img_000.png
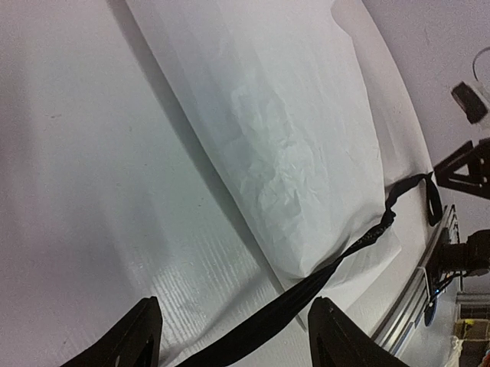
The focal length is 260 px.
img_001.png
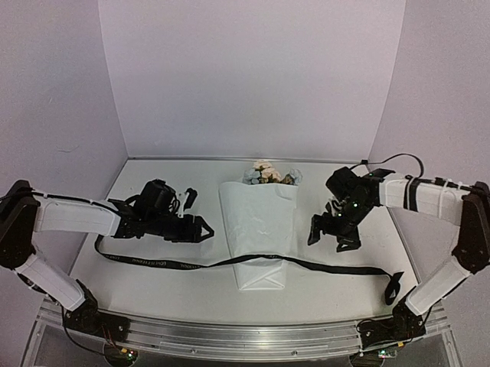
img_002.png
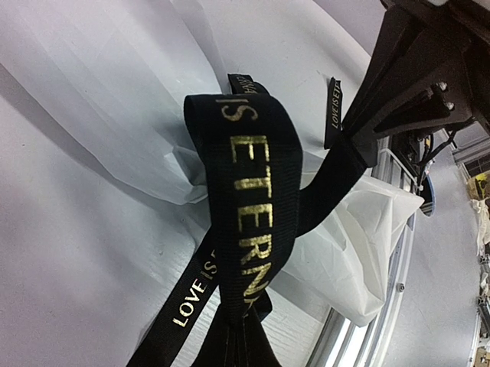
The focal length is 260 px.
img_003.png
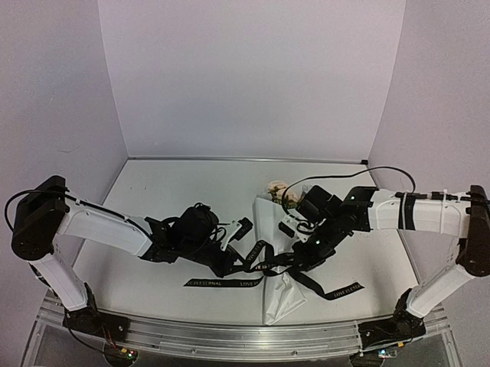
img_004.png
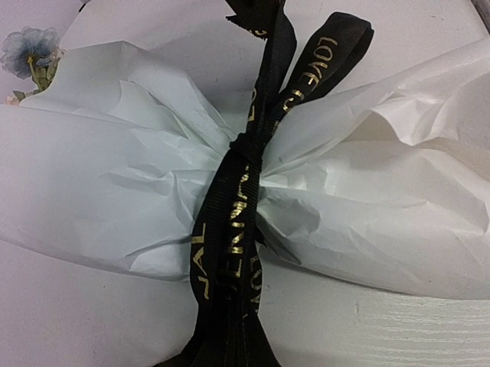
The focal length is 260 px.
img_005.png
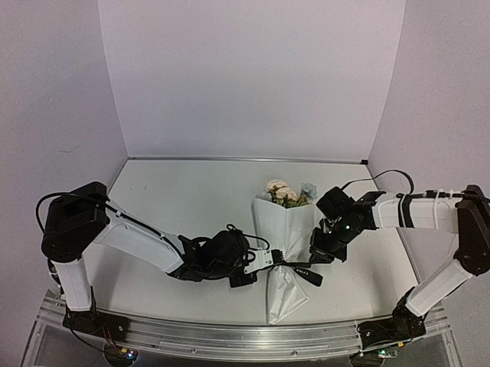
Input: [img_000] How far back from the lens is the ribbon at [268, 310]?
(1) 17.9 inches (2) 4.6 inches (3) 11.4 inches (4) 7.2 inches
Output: 4
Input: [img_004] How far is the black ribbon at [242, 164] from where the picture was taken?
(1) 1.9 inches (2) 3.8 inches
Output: 2
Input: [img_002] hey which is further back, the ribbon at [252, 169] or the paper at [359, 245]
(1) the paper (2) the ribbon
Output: 1
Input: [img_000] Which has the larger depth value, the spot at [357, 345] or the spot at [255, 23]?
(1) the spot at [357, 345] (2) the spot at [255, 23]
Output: 2
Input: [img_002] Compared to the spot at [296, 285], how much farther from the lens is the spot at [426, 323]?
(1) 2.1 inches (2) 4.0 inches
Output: 1
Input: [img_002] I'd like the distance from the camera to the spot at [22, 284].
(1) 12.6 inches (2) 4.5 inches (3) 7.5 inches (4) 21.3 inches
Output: 2
